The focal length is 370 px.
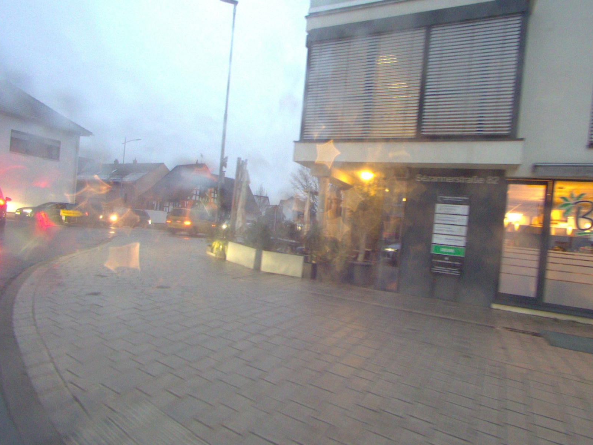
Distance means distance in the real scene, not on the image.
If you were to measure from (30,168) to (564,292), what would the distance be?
35.9 metres

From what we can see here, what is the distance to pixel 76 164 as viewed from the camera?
33599mm

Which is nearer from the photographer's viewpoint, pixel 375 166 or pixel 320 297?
pixel 320 297

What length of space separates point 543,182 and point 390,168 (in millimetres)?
3189

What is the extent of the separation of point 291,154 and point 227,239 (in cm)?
348

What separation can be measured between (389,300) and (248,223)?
18.5 feet

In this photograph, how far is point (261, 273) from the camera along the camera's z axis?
9.73 m

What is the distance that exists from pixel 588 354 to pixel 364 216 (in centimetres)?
547

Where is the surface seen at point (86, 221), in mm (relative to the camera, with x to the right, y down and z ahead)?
(-13191, -69, 22972)

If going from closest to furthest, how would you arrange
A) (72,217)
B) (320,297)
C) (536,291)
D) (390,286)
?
(320,297), (536,291), (390,286), (72,217)

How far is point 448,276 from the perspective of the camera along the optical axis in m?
8.25

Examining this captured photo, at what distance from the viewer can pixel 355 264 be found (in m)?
9.49

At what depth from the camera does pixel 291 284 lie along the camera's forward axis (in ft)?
31.6

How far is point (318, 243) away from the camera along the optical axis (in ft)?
31.3

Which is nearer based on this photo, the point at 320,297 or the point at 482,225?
the point at 320,297

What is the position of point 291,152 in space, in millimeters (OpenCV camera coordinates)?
(-138, -1709, 9293)

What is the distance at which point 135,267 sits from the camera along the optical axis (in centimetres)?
781

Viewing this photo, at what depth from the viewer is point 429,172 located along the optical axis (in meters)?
8.54

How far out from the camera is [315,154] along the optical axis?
911cm

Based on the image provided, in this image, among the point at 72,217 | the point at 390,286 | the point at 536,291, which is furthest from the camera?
the point at 72,217

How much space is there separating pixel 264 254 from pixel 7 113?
29.0 metres

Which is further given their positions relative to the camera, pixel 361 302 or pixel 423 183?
pixel 423 183

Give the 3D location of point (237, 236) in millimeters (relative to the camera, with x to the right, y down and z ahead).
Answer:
(-1860, 416, 11569)
